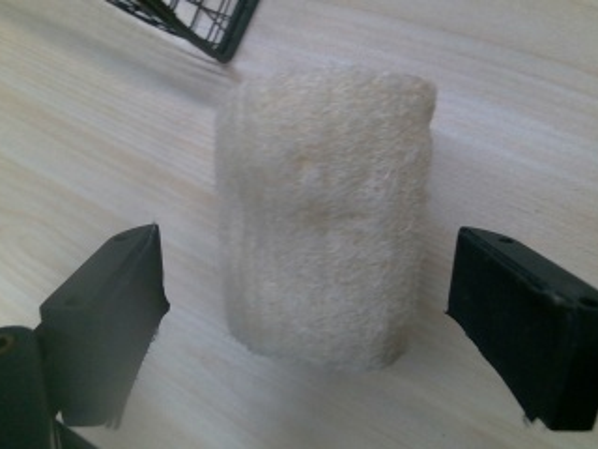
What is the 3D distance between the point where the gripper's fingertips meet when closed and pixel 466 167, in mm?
79

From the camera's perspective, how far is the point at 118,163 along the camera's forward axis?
0.588 feet

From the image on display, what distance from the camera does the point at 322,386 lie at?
17.0 centimetres

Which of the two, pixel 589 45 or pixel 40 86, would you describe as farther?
pixel 40 86

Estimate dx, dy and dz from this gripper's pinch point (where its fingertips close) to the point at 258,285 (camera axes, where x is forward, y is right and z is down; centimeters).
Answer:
(0.0, -1.2, 1.0)

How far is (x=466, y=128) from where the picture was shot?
6.05 inches

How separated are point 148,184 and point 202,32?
6.9cm

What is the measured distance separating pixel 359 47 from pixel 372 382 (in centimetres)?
13.2

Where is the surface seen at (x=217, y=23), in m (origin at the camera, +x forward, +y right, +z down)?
(0.165, -0.034, -0.083)

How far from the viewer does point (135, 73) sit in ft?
0.57

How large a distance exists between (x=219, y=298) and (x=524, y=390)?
123mm

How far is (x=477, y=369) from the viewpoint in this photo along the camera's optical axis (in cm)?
15.9

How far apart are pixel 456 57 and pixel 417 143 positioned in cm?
6.9

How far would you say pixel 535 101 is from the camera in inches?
5.86

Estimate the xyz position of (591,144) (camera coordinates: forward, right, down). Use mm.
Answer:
(147, 101, -27)

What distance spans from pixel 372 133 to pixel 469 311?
47mm

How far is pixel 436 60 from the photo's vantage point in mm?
153

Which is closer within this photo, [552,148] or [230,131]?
[230,131]

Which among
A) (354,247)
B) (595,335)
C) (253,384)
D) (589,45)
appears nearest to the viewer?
(595,335)

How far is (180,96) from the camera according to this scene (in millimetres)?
172

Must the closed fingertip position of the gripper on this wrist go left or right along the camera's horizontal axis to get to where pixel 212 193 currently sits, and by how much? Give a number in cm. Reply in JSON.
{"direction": "left", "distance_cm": 3.8}

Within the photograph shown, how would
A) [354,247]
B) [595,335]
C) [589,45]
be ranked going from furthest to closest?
[589,45], [354,247], [595,335]

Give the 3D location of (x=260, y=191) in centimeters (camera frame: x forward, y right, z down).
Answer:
(10.5, -1.0, -0.8)

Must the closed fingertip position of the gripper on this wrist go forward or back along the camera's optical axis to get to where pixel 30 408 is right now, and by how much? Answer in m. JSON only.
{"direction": "back", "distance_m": 0.065}

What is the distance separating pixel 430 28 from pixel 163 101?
0.11m

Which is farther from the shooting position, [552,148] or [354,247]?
[552,148]

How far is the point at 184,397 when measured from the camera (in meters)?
0.18
